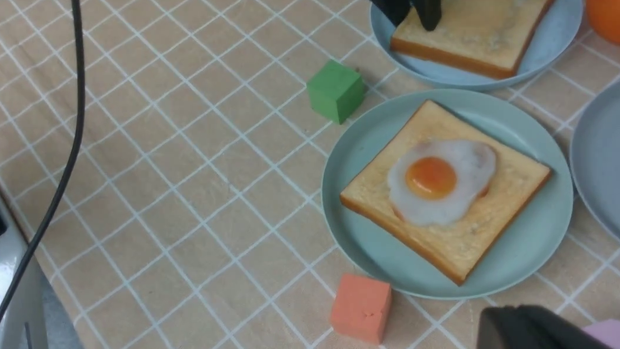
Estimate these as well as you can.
From the viewpoint of someone looking back toward the camera, is the toast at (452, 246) on their left or right?
=> left
Reading the photo left to right like a line of English text, do you come to the toast after or before the photo's centre?
=> after
